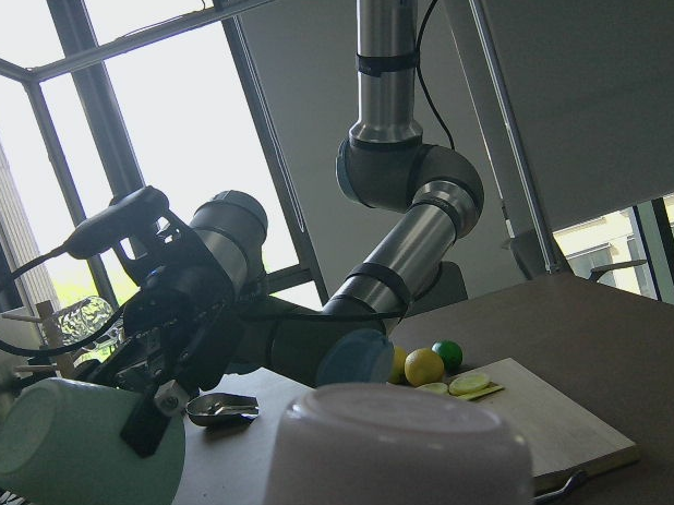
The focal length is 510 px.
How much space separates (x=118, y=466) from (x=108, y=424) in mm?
29

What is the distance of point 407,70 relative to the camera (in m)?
0.696

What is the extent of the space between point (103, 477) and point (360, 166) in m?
0.545

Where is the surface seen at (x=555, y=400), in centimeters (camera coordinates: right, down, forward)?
(27.7, 18.8, 64.2)

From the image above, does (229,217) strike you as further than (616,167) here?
No

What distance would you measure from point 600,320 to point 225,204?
71.9cm

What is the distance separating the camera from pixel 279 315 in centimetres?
48.7

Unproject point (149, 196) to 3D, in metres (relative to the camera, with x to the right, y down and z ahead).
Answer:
(-0.153, -0.045, 0.415)

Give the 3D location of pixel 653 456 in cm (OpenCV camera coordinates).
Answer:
(31.7, 20.4, 50.4)

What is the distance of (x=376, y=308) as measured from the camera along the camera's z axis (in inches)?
20.57

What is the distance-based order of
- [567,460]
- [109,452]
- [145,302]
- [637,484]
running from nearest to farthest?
[109,452] → [145,302] → [637,484] → [567,460]

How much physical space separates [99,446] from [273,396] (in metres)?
0.761

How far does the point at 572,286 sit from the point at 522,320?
20.6cm

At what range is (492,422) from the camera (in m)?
0.249

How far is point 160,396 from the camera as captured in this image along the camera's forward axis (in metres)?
0.362

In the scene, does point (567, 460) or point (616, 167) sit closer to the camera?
point (567, 460)

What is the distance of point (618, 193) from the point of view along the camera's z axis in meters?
2.430

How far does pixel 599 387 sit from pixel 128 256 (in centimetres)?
60.4

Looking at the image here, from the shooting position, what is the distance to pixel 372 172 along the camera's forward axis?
0.757 m

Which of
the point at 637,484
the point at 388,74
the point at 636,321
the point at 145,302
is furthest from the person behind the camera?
the point at 636,321

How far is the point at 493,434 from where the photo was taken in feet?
0.766

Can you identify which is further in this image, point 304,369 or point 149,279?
point 304,369

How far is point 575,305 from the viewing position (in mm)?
1025
